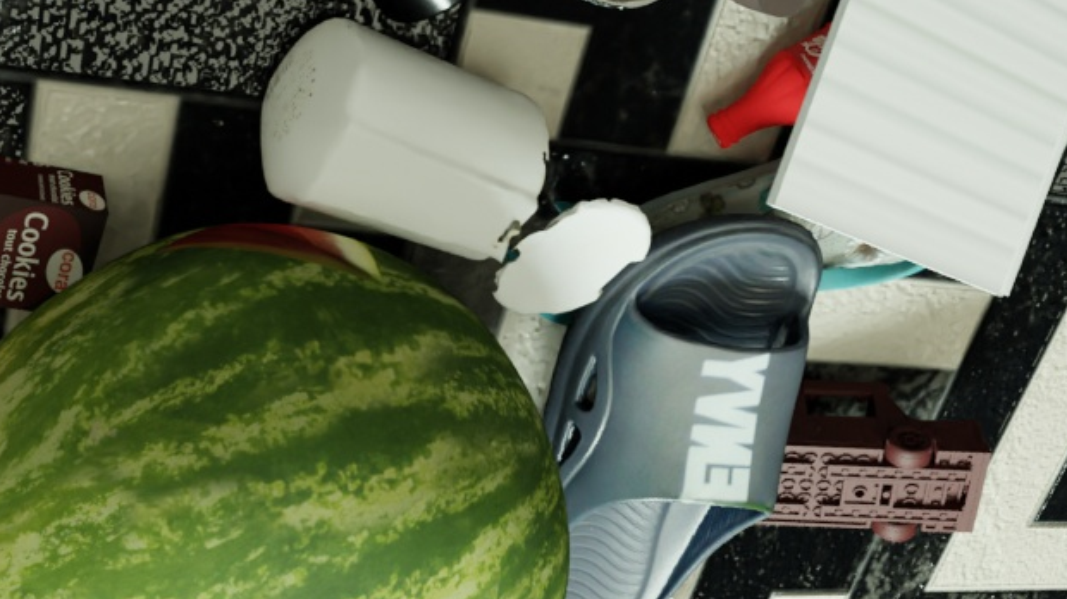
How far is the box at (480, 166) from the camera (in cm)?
65.7
